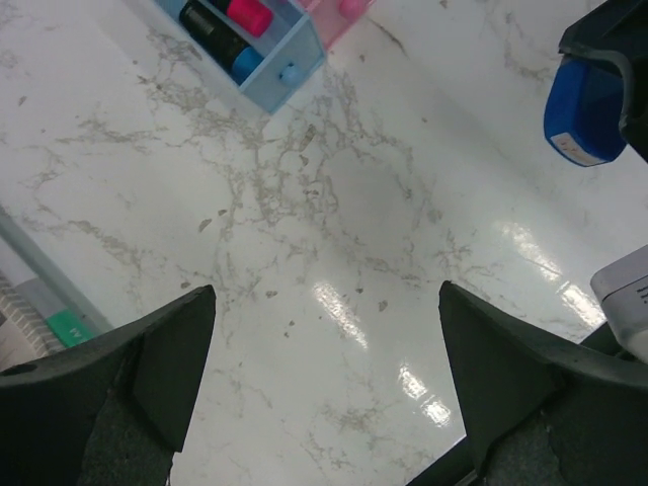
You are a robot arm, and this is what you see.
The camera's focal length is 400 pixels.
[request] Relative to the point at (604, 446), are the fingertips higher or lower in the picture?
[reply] Higher.
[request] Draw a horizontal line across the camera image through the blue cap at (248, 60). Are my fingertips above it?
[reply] No.
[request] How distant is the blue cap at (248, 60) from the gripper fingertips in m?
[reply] 0.276 m.
